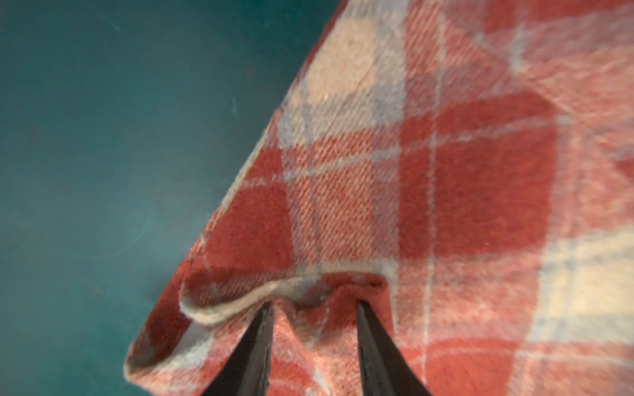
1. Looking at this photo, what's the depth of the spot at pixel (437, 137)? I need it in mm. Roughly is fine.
Close to 77 mm.
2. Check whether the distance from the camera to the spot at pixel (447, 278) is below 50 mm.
no
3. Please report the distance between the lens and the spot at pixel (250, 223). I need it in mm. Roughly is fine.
That's 90 mm.
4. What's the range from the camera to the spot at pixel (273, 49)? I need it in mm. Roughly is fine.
Depth: 78 mm.
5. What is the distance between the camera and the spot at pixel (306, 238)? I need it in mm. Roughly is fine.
Approximately 88 mm.
